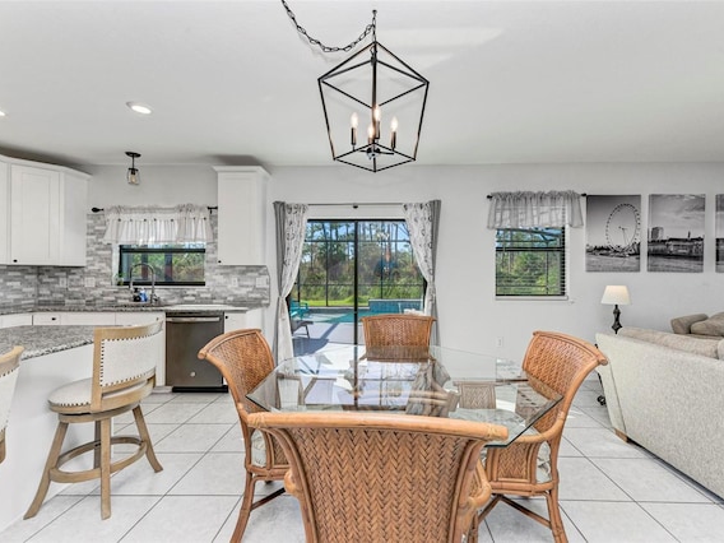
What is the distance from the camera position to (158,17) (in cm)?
184

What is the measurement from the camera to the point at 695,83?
91.0 inches

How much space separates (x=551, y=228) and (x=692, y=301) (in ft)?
5.89

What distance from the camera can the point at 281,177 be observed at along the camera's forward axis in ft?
14.3

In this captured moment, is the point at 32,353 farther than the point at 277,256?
No

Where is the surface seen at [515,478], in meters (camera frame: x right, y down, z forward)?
(0.65, 0.87, 1.46)

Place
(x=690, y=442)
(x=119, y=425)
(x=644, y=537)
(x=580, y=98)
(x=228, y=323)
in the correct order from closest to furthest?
(x=644, y=537), (x=690, y=442), (x=580, y=98), (x=119, y=425), (x=228, y=323)

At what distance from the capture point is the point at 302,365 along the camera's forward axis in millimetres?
2275

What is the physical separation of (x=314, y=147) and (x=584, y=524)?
11.8ft

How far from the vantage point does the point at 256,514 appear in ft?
6.14

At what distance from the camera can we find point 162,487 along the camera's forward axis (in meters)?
2.11

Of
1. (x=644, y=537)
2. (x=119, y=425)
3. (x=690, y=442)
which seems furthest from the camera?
(x=119, y=425)

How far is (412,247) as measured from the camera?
428 cm

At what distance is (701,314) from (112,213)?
21.9ft

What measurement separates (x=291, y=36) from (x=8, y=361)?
75.2 inches

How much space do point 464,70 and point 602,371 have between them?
2.43 metres

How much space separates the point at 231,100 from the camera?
2.70m

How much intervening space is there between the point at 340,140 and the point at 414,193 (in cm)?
116

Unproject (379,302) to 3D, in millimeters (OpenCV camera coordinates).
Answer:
(224, 386, 4361)

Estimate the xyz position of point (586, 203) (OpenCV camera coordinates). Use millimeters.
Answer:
(2652, -800, 4038)

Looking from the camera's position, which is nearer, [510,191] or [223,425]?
[223,425]

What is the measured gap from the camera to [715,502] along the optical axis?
72.2 inches

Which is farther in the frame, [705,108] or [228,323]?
[228,323]
